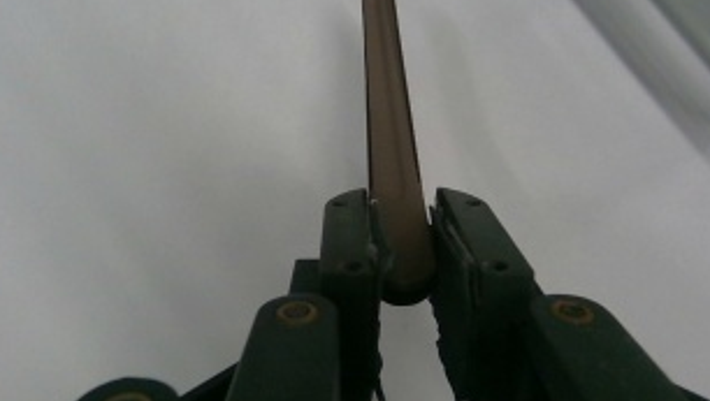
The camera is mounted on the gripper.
- Guess how far the spot at (x=567, y=258) is from the lens. Round it.
- 15 centimeters
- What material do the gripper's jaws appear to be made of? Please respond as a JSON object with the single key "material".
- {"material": "plastic"}
- Compare the depth of the spot at (x=377, y=84) and the spot at (x=270, y=191). Which is farther?
- the spot at (x=270, y=191)
- Let me know the depth of the thin brown rod at (x=390, y=124). Round it.
- 11 centimeters
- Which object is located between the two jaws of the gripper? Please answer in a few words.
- A long brown stick
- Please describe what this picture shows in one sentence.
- A dark two-jawed gripper has a long brown stick between its jaws, against a plain pale grey background.
- dist the spot at (x=93, y=126) to the spot at (x=567, y=258)? Round it.
- 15 centimeters
